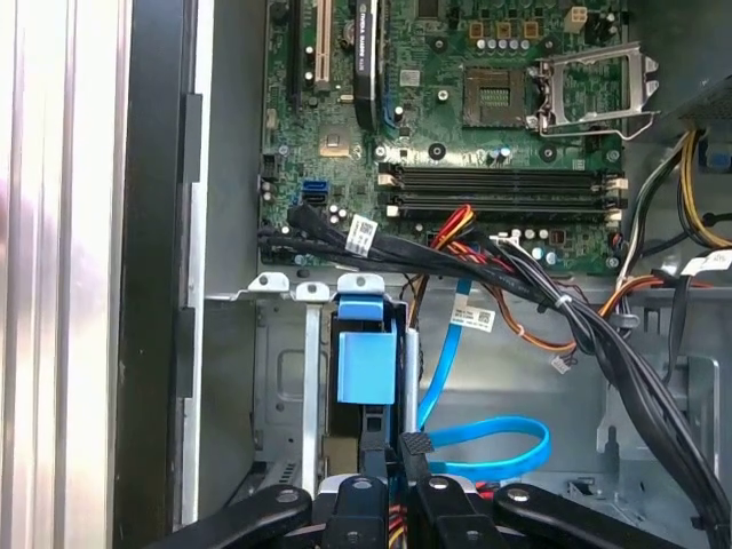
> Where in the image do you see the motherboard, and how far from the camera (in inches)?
(503, 127), 12.1in
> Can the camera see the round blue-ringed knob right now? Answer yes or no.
no
